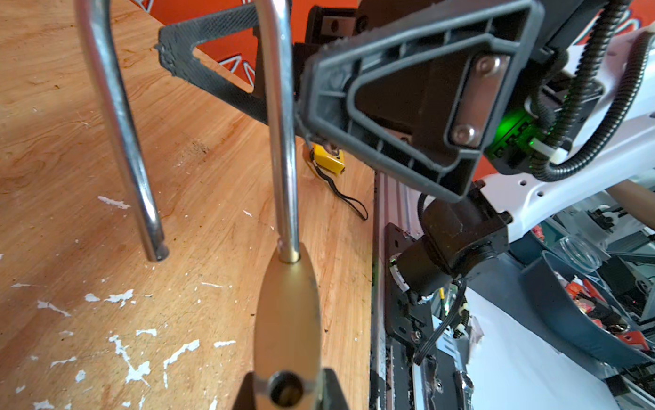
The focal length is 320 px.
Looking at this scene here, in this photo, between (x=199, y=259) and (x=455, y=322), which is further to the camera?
(x=455, y=322)

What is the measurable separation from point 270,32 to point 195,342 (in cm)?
24.2

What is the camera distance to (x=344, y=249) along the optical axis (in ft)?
1.413

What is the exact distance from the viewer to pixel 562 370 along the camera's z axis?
56.6 centimetres

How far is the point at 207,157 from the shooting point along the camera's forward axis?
15.27 inches

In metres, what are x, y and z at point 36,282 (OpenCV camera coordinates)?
(-0.207, 0.052, 0.199)

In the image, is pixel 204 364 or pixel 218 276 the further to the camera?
pixel 218 276

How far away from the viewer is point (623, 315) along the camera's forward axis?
0.716m

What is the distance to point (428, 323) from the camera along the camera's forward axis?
0.427m

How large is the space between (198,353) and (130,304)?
6.4cm

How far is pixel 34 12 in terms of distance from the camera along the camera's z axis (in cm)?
36.3

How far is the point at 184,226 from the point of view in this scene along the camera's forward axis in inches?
11.90

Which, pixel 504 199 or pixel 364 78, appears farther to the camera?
pixel 504 199

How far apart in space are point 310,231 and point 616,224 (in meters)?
1.229

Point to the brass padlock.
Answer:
(287, 321)

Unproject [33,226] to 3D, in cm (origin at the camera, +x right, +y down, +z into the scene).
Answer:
(-23.0, 1.6, 21.9)

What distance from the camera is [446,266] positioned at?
1.306 feet

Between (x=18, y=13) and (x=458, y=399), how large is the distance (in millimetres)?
679
